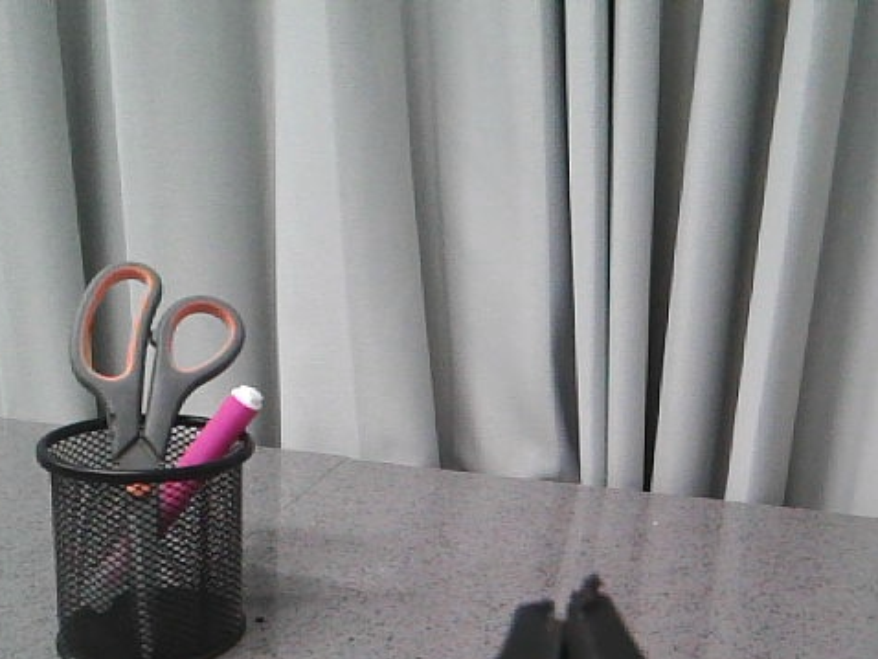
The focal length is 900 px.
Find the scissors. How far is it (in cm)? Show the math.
Location: (138, 435)
Opposite edges: (75, 317), (186, 395)
Size in pixels = √((186 − 75)² + (395 − 317)²) = 136 px
Real size ≈ 6.5 cm
Depth = focal length × real size / size in pixels = 900 × 6.5 / 136 = 43.0 cm
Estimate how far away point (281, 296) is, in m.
0.71
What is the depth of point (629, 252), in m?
0.66
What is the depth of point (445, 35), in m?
0.68
